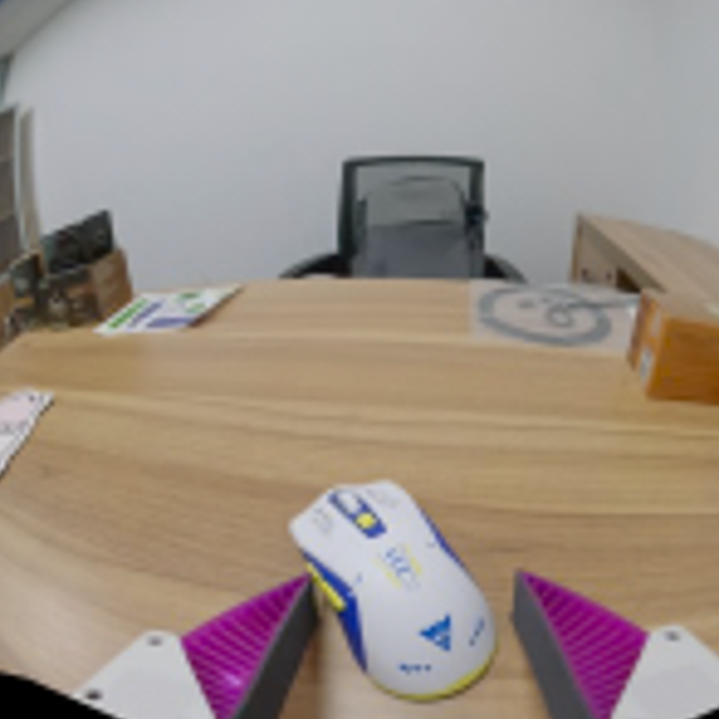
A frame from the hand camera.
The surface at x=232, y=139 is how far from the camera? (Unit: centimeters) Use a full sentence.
The range from the camera to the surface at x=232, y=139 is 157.4 centimeters.
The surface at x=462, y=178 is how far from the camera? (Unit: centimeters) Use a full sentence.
The range from the camera to the surface at x=462, y=178 is 115.2 centimeters.
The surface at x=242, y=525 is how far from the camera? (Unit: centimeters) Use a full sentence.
The range from the camera to the surface at x=242, y=525 is 23.0 centimeters.
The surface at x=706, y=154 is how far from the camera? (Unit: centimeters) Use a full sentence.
The range from the camera to the surface at x=706, y=154 is 110.1 centimeters.
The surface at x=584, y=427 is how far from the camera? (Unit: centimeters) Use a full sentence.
The range from the camera to the surface at x=584, y=427 is 27.8 centimeters.
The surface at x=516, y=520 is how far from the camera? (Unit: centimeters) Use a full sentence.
The range from the camera to the surface at x=516, y=520 is 21.4 centimeters.
